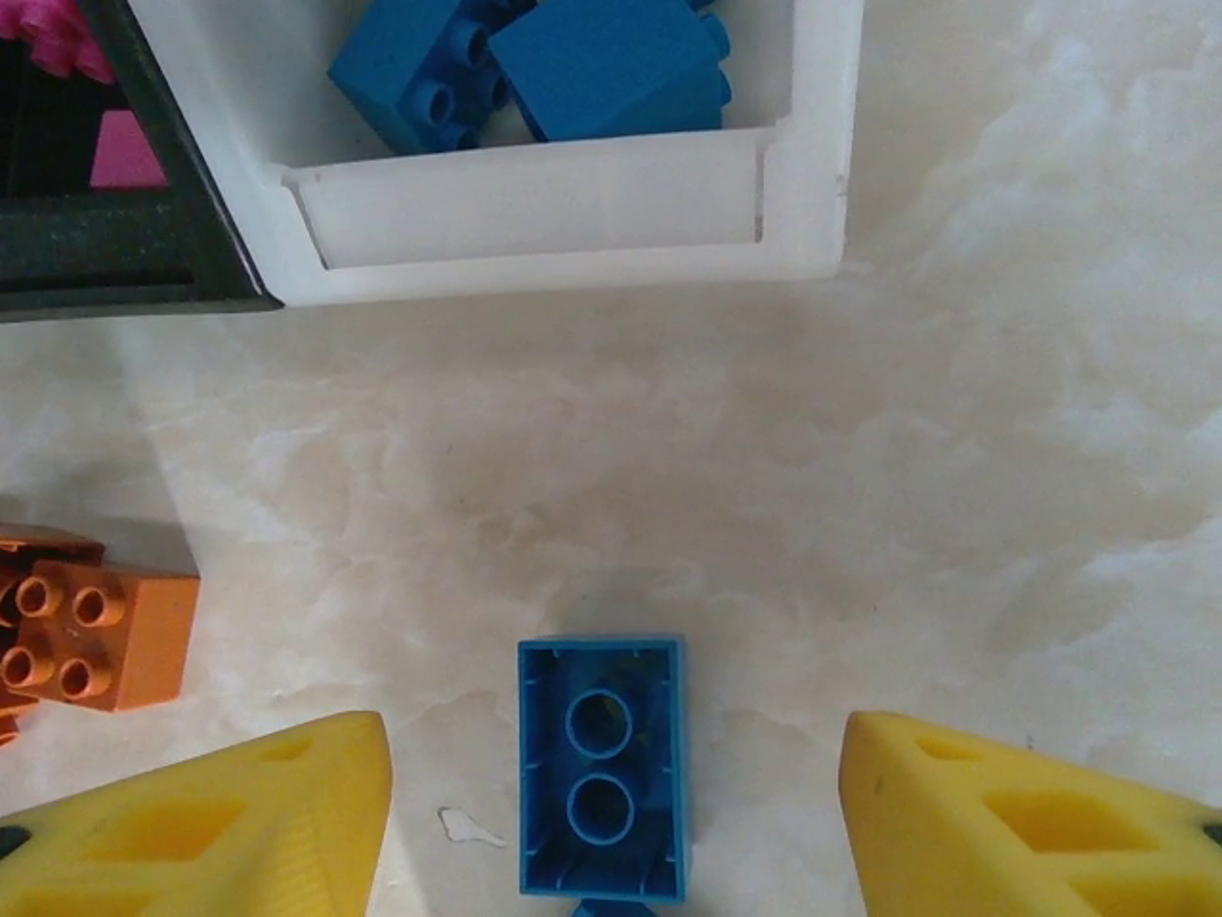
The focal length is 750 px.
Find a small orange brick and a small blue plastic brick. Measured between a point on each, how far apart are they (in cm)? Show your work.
Small orange brick: pixel (104, 635), depth ≈ 17.3 cm
Small blue plastic brick: pixel (417, 71), depth ≈ 16.0 cm
Difference in the image plane ≈ 14.6 cm
Depth difference = 17.3 - 16.0 = 1.3 cm
Distance = √(difference in the image plane² + depth difference²) = √(14.6² + 1.3²) = 14.7 cm
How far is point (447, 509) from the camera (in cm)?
18.2
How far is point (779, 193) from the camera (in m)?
0.134
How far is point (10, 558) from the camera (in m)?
0.178
